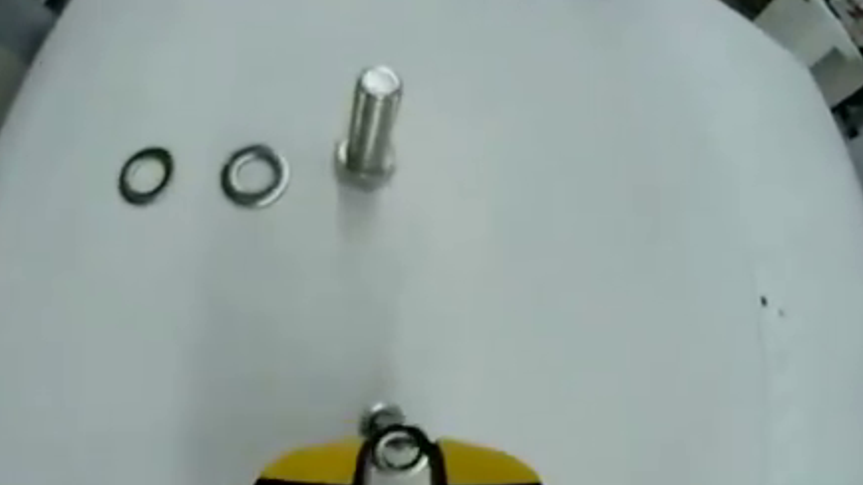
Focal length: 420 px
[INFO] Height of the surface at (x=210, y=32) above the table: 0.0 inches
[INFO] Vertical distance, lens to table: 7.5 inches
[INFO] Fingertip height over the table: 2.1 inches
